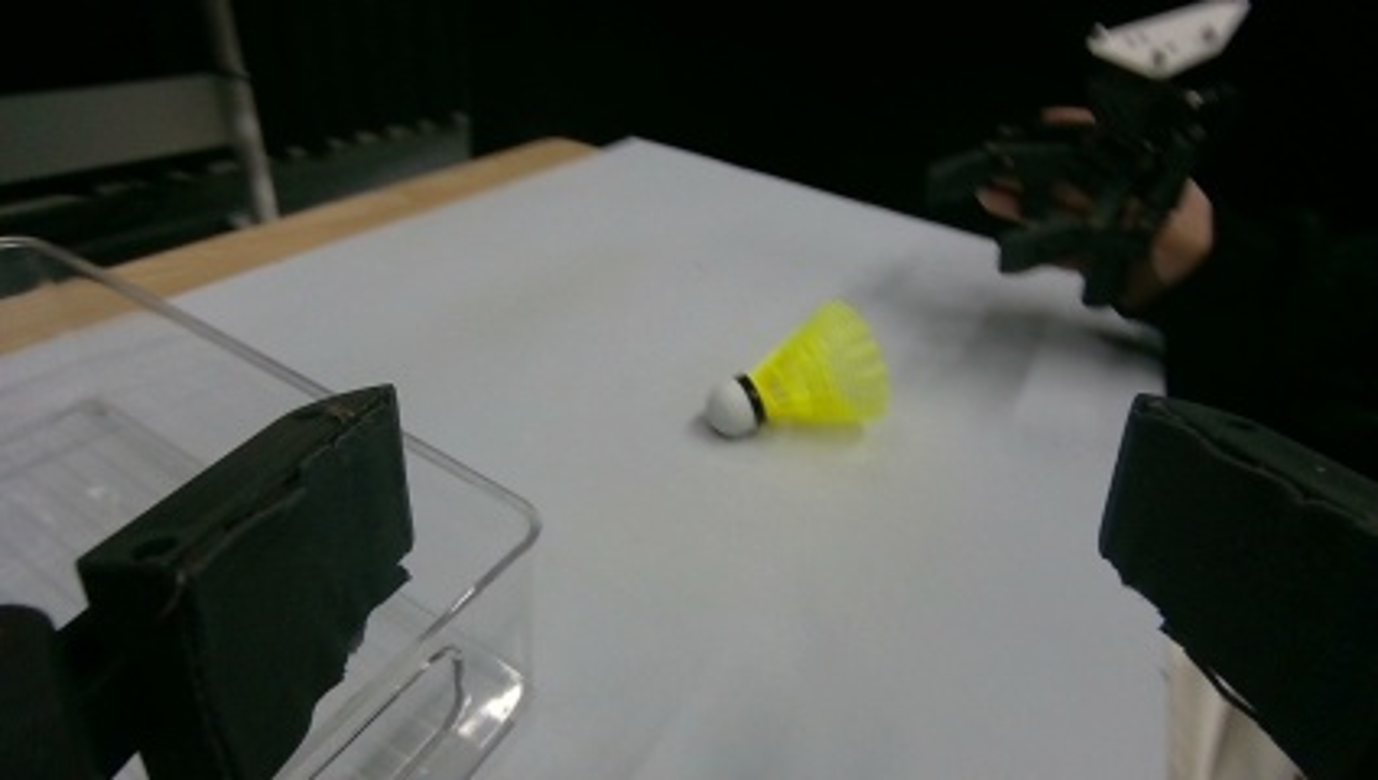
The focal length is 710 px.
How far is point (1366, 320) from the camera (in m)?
0.392
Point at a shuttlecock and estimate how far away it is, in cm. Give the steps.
Position in the image: (804, 381)
Opposite edges: (755, 434), (877, 342)
Span in the image = sqrt((877 - 755)**2 + (434 - 342)**2) = 153 px
Actual span ~ 7.5 cm
Depth = focal length * actual span / span in the image = 710 * 7.5 / 153 = 34.8 cm
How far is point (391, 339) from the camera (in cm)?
37.6
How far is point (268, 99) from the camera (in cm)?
172.7
